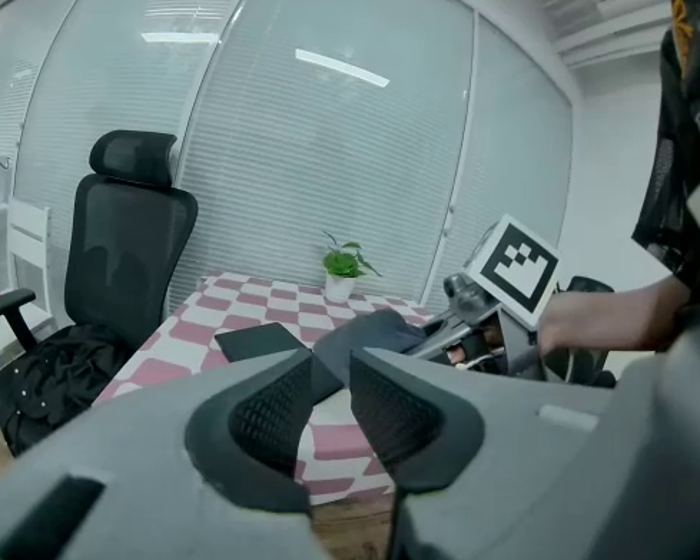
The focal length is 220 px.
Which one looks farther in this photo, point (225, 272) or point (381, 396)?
point (225, 272)

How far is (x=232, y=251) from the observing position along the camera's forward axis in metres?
0.72

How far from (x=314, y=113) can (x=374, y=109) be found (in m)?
0.23

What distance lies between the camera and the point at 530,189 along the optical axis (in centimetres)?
95.8

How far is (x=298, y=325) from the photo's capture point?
1.731 feet

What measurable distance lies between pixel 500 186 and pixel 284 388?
1226mm

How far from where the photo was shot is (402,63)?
2.008ft

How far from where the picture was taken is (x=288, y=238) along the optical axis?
2.469ft

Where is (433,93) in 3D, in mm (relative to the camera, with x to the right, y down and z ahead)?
(370, -768, 683)

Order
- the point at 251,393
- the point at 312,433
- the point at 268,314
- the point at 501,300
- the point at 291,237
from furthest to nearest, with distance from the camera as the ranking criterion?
1. the point at 291,237
2. the point at 268,314
3. the point at 312,433
4. the point at 501,300
5. the point at 251,393

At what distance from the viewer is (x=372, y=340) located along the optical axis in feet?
0.66

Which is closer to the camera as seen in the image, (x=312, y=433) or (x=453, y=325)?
(x=453, y=325)

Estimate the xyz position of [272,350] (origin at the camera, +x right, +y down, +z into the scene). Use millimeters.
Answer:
(-145, 137, 396)

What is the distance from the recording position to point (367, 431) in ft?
0.35

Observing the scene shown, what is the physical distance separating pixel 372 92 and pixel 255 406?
37.41 inches

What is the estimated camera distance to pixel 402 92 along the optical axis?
2.158ft

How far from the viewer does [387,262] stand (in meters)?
0.88

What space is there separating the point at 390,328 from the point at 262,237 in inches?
26.06

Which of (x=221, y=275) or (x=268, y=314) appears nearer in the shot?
(x=268, y=314)

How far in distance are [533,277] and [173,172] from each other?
36.11 inches

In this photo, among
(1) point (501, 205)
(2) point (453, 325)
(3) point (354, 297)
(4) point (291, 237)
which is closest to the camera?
(2) point (453, 325)

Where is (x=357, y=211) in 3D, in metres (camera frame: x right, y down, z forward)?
(0.029, -0.257, 0.781)

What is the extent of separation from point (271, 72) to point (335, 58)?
0.25 meters
